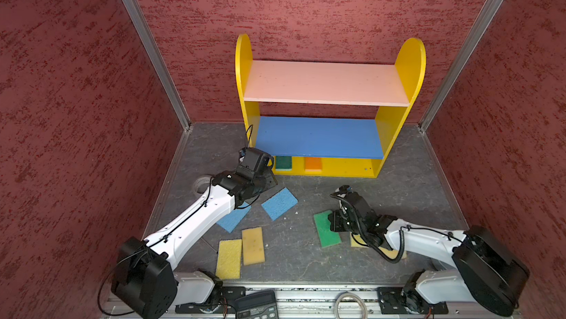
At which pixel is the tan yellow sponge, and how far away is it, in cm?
(252, 239), 85.8 cm
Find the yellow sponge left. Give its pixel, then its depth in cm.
(229, 267), 80.3 cm
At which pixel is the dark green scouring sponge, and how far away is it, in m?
(283, 163), 1.056 m
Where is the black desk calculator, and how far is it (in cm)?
(257, 314), 70.5 cm
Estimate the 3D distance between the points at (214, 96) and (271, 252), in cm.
72.5
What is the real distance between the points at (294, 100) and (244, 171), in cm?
25.9
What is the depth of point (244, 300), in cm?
70.6
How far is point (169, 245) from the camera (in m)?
0.432
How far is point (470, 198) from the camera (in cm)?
95.2
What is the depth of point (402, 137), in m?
1.199
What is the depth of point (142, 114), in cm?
92.7
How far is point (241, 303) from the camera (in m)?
0.710
